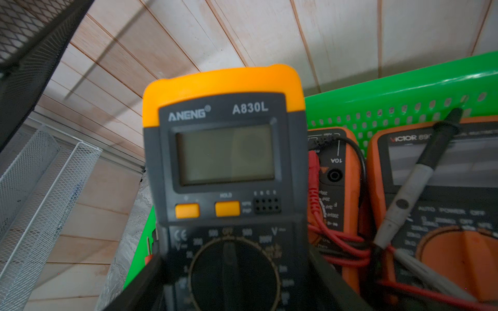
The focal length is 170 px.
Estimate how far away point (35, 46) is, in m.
0.099
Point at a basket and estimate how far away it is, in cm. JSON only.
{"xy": [404, 88], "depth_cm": 12.4}
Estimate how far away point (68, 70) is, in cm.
30.4
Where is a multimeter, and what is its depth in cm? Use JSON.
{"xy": [223, 150], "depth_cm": 6.5}
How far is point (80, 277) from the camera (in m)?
0.420
